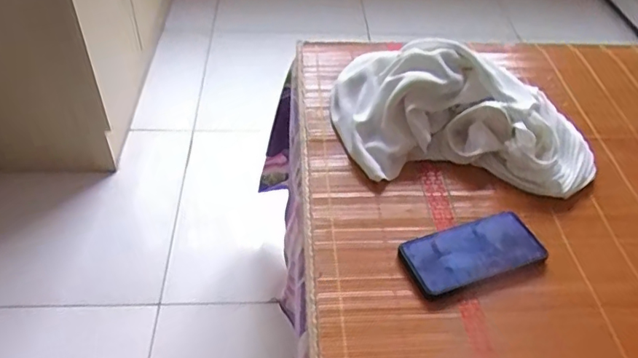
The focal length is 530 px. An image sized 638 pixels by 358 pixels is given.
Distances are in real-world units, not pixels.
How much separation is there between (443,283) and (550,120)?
32.7 centimetres

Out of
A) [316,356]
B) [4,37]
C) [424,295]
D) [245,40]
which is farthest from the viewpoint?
[245,40]

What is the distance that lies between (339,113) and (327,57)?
188 mm

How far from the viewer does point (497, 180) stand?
2.318 ft

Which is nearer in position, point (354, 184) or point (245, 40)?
point (354, 184)

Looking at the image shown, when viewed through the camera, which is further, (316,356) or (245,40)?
(245,40)

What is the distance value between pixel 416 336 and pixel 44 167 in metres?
1.22

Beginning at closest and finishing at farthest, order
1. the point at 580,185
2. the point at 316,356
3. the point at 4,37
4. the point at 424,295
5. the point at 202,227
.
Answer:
the point at 316,356 < the point at 424,295 < the point at 580,185 < the point at 4,37 < the point at 202,227

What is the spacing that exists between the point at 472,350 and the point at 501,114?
1.106ft

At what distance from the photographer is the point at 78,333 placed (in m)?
1.17

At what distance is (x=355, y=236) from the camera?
628 millimetres

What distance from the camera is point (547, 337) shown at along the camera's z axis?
53.8 cm

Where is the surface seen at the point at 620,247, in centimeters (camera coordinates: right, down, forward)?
(35.9, 8.2, 62.6)

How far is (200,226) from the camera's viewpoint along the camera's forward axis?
1.47 metres

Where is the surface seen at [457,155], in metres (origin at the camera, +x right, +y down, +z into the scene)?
(0.191, -0.033, 0.726)

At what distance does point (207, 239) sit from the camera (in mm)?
1448

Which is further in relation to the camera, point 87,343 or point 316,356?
point 87,343

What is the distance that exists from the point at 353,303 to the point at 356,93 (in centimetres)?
33.6

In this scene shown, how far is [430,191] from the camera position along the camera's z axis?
684 mm

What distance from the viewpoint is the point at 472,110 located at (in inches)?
28.62

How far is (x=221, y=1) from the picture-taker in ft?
7.92

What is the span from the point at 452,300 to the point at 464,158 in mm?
229

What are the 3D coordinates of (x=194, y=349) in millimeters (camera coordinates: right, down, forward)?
(-281, 386, 1190)
